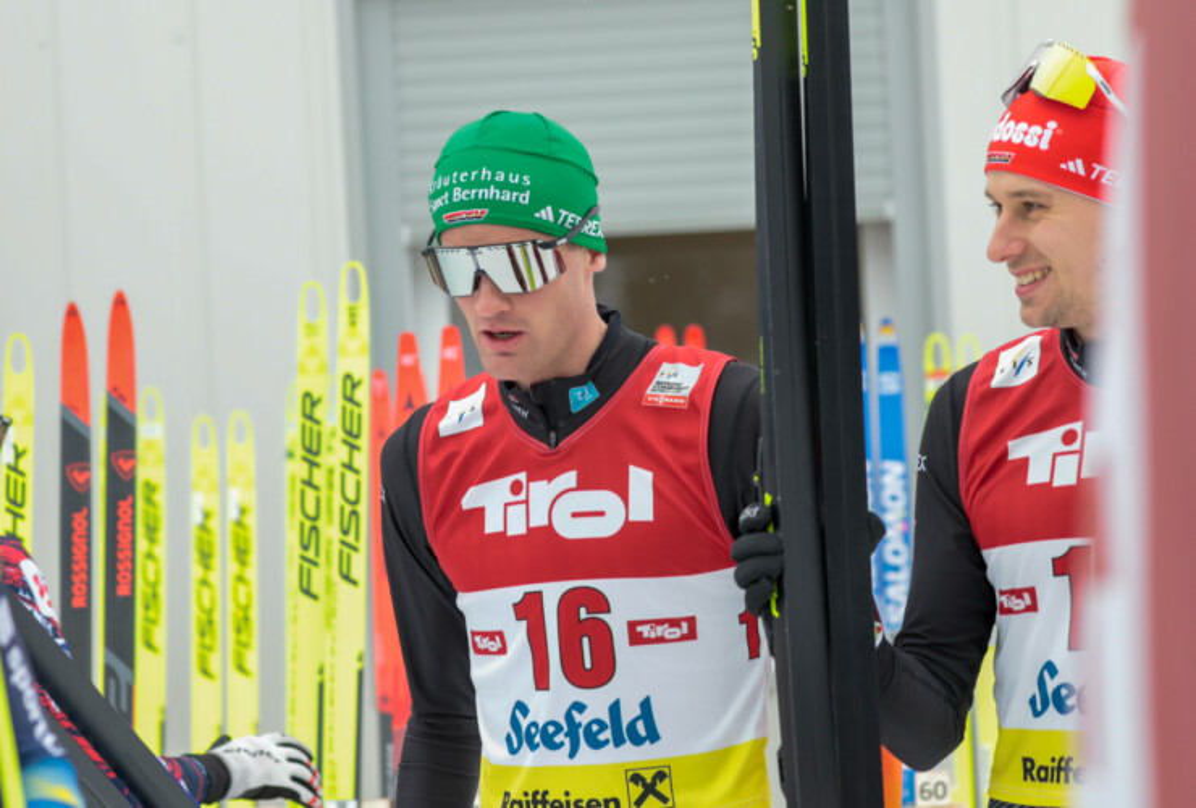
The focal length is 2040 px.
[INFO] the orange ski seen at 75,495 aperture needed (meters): 0.05
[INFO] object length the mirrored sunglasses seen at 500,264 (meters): 0.16
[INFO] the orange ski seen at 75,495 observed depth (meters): 3.27
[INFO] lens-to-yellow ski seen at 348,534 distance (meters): 3.20
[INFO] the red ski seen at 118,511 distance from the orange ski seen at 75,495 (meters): 0.07
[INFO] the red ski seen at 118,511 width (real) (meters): 0.05
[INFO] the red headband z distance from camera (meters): 1.82
